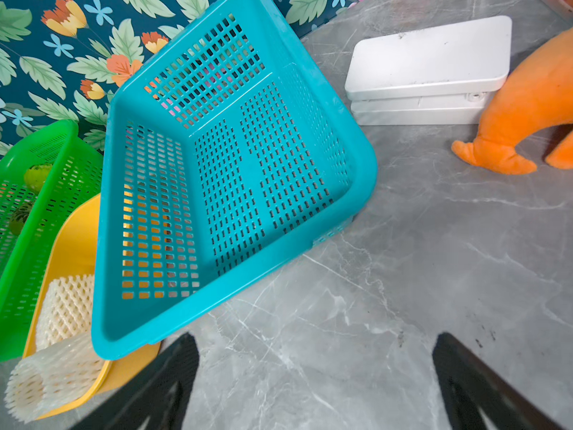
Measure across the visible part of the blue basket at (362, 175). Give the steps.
True span ≈ 25.8 cm
Edge pixels: (99, 233), (328, 82)
Span in the image = √((328 - 99)² + (233 - 82)²) = 274 px
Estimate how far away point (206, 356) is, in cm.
27.3
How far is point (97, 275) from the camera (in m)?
0.22
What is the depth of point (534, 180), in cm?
20.7
